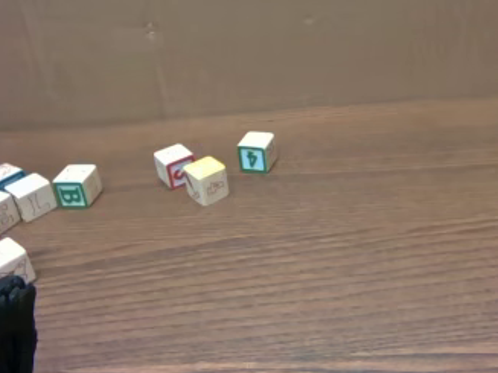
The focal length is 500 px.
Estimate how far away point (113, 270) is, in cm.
38.3
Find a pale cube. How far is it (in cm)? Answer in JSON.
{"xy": [0, 262], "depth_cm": 35.7}
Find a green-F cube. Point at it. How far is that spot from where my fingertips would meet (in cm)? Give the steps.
Where the fingertips would meet: pixel (294, 304), depth ~ 9.5 cm
Green-F cube: pixel (258, 145), depth ~ 48.4 cm
Forward = object depth - fingertip depth = 48.4 - 9.5 = 38.9 cm
Right of the fingertips ~ -3.6 cm
Down from the fingertips ~ -1.3 cm
Straight-line distance = sqrt(forward**2 + right**2 + down**2) = sqrt(38.9**2 + (-3.6)**2 + (-1.3)**2) = 39.1 cm
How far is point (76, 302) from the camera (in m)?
0.353
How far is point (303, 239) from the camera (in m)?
0.398
